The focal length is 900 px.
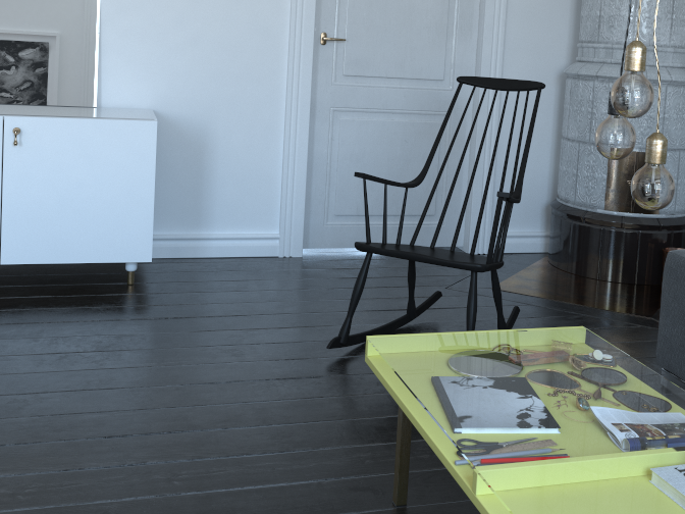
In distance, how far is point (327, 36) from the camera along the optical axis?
4.53m

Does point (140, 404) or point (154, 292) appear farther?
point (154, 292)

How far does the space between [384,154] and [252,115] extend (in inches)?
29.5

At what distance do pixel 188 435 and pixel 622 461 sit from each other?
8.55m

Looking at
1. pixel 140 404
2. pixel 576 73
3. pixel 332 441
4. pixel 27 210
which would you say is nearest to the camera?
pixel 332 441

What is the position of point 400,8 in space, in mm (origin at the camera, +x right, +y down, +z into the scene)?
(298, -1298, 4588)

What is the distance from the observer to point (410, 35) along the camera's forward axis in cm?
464

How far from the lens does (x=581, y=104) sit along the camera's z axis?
4.46 metres

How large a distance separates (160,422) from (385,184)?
1.22 m

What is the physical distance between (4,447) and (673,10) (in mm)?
3468

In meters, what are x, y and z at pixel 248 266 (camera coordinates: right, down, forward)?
(-0.45, 0.04, 4.46)

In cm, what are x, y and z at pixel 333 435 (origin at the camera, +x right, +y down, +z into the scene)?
(-2, 50, 266)

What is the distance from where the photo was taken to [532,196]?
498cm

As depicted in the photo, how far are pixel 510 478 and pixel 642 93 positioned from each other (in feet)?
29.7

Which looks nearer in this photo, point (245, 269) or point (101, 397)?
point (101, 397)

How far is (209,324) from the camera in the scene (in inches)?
141

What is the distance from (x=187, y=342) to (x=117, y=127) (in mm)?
1020

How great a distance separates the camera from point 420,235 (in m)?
4.93

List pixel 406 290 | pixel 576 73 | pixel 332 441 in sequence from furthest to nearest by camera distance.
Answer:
pixel 576 73 → pixel 406 290 → pixel 332 441

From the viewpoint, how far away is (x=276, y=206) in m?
4.64

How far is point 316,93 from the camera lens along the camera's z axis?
181 inches

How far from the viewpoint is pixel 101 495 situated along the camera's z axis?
2.30 m

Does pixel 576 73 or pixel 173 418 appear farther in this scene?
pixel 576 73
